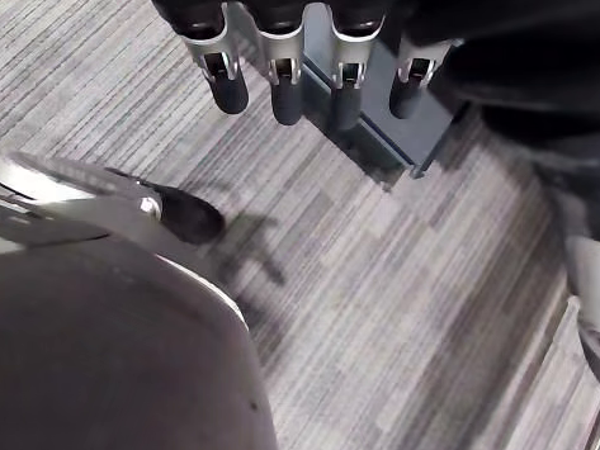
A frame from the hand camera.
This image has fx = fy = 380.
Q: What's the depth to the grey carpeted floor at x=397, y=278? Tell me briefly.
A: The grey carpeted floor at x=397, y=278 is at a depth of 64.6 cm.
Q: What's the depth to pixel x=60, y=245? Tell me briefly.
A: Pixel x=60, y=245 is at a depth of 15.3 cm.
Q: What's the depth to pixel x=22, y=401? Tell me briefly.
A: Pixel x=22, y=401 is at a depth of 8.5 cm.
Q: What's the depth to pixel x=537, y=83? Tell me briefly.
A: Pixel x=537, y=83 is at a depth of 5.8 cm.
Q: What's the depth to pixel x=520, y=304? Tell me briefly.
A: Pixel x=520, y=304 is at a depth of 70.6 cm.
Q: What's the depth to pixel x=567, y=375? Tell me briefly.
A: Pixel x=567, y=375 is at a depth of 72.9 cm.
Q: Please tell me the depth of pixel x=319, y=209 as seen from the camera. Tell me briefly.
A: From the lens, pixel x=319, y=209 is about 61.5 cm away.
